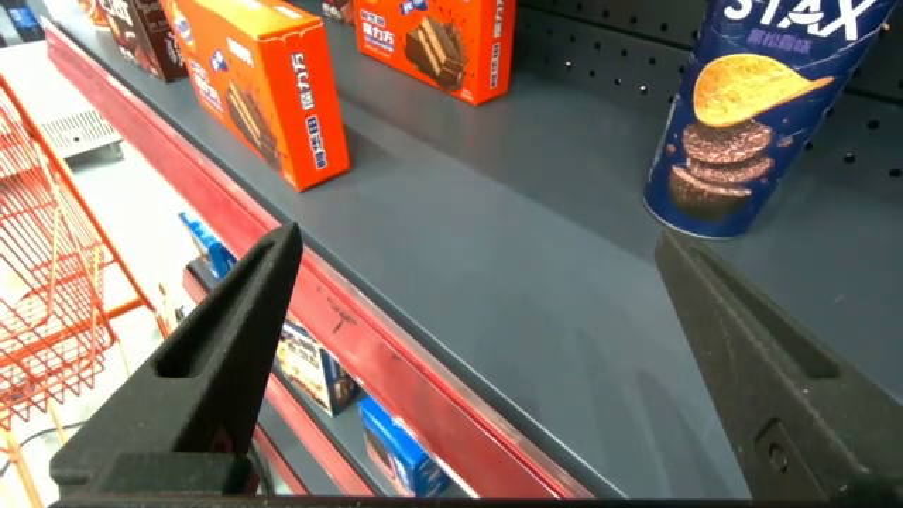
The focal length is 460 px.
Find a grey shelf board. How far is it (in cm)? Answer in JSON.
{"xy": [484, 226], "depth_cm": 30.3}
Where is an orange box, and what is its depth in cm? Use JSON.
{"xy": [440, 40], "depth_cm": 40.0}
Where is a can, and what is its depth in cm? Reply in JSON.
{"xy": [779, 51], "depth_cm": 20.5}
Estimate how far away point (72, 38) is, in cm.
53.2
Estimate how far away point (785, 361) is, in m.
0.079
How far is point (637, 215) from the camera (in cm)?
30.5
